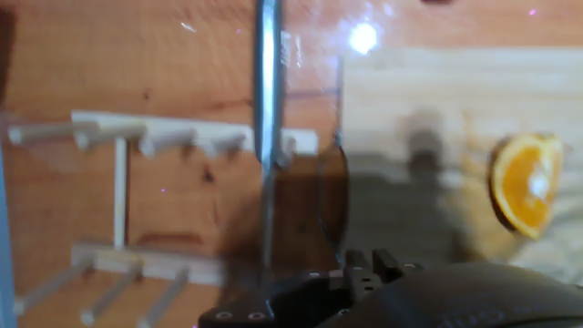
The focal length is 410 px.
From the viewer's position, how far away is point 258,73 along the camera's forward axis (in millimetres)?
263

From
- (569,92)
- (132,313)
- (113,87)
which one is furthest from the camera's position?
(132,313)

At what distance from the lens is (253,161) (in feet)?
1.21

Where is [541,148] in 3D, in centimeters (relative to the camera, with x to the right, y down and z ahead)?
(17.8, -1.3, 30.2)

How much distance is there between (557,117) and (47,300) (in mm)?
484

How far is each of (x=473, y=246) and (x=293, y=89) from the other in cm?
20.3

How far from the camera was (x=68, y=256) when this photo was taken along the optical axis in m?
0.39

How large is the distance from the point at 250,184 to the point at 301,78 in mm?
104

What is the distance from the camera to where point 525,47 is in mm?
332

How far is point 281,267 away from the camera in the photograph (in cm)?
37.7

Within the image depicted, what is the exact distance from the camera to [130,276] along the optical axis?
33.7 centimetres

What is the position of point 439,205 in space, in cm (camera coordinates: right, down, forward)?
(12.0, 3.3, 34.8)

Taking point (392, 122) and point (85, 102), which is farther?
point (85, 102)

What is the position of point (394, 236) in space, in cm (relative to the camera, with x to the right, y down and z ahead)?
(8.4, 6.1, 35.4)

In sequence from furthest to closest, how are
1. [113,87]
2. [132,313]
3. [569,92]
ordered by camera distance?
[132,313], [113,87], [569,92]

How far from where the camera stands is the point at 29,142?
1.243ft

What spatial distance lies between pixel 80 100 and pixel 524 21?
38.7cm

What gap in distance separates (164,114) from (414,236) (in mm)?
244

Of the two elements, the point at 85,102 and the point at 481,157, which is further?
the point at 85,102

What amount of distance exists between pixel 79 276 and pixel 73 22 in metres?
0.23

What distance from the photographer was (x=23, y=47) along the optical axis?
368 millimetres

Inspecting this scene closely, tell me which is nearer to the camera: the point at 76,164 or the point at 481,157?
the point at 481,157

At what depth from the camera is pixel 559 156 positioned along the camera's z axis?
12.12 inches
